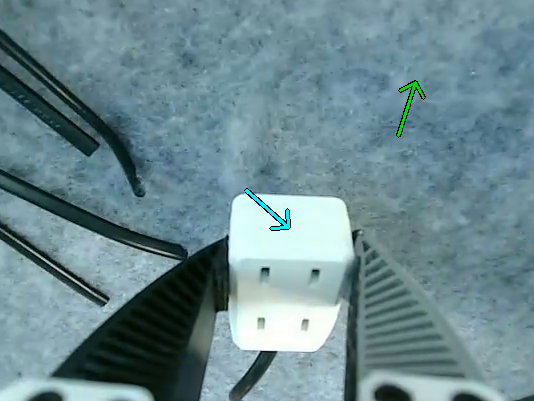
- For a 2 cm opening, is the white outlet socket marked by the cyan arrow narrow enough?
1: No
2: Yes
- 1: No
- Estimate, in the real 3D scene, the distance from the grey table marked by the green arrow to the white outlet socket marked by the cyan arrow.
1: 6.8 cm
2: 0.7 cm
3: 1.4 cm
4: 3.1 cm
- 1: 6.8 cm
